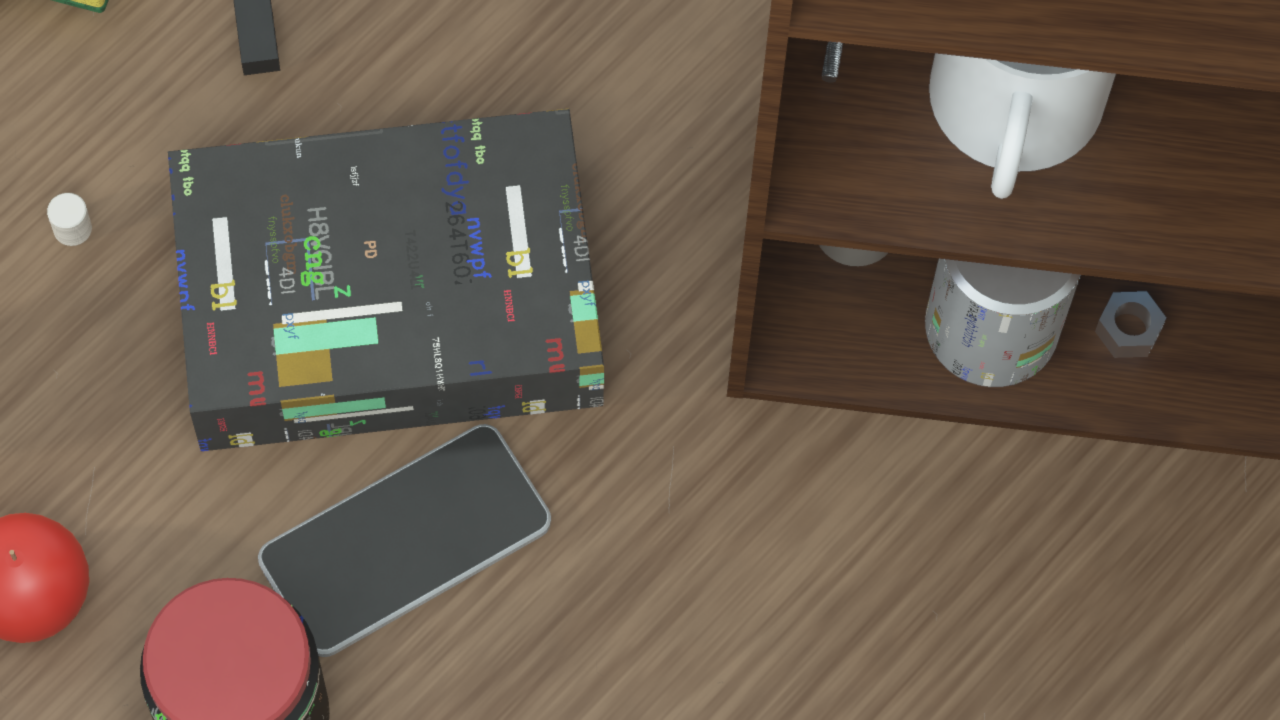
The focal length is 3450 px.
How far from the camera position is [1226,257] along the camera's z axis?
5.553ft

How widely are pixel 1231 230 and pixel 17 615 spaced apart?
651 millimetres

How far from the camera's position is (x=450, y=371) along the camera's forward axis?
1.838m

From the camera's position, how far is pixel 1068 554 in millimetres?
1869

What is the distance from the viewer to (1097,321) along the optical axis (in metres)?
1.911

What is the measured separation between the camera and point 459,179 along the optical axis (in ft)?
6.170

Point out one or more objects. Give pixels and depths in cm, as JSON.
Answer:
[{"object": "nut", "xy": [1136, 308], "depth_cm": 190.4}, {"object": "cylinder", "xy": [69, 219], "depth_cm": 190.5}]

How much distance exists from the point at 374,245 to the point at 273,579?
0.616 feet

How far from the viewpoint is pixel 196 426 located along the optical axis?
184.7 cm

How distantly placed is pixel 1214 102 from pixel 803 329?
290 millimetres

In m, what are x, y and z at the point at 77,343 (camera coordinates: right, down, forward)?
(-0.310, -0.009, 1.905)

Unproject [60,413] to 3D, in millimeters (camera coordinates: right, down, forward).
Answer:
(-317, 29, 1889)

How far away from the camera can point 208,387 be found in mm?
1832

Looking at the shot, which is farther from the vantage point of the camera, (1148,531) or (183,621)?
(1148,531)

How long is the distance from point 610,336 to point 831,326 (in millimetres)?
122

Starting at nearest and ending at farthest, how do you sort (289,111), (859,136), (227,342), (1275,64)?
(1275,64), (859,136), (227,342), (289,111)

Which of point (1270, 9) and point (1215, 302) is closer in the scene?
point (1270, 9)

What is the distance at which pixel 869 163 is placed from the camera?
170.8 centimetres
